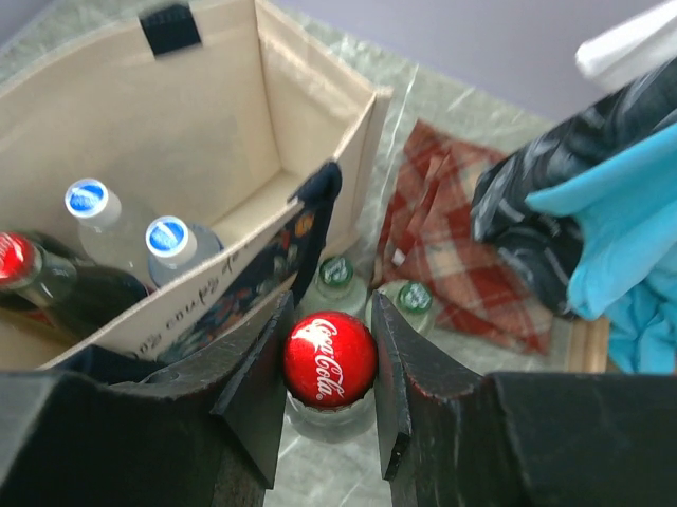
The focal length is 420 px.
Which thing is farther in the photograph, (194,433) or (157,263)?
(157,263)

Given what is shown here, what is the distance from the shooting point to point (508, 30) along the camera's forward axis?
0.54 metres

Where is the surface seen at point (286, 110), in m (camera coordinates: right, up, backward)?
(-0.059, 0.138, -0.406)

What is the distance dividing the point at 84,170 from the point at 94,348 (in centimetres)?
19.7

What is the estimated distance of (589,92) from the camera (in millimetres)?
556

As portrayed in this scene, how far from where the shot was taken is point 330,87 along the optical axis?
0.32m

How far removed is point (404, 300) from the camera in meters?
0.33

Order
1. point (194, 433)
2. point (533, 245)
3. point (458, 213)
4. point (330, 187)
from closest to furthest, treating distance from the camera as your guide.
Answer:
point (194, 433) < point (330, 187) < point (533, 245) < point (458, 213)

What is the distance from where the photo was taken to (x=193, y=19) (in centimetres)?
30.8

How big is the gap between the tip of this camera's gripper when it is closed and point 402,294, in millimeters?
189

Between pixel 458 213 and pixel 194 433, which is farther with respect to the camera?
pixel 458 213

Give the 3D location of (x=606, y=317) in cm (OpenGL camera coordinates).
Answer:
(28.8, -7.4, -45.7)

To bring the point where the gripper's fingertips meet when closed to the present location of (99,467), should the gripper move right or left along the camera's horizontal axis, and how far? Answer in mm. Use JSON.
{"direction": "left", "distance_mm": 21}

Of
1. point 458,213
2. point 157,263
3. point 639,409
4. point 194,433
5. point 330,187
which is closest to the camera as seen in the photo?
point 639,409

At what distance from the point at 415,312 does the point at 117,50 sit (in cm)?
29.8

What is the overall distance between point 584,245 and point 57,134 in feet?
1.40

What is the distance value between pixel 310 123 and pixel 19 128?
219 mm

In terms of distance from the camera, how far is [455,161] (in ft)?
1.74

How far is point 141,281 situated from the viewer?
333 millimetres

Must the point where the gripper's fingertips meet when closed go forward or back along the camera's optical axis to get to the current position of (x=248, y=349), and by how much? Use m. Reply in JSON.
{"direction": "back", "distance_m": 0.055}

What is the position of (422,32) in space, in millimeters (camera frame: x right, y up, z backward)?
(110, 317, -597)

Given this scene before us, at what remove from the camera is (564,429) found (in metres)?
0.03

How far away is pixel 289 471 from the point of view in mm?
428

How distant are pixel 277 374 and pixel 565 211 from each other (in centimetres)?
26.7

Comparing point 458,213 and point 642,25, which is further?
point 458,213

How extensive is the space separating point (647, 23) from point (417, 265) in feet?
0.95

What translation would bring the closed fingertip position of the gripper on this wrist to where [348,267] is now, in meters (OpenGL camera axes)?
(0.007, 0.005, -0.186)
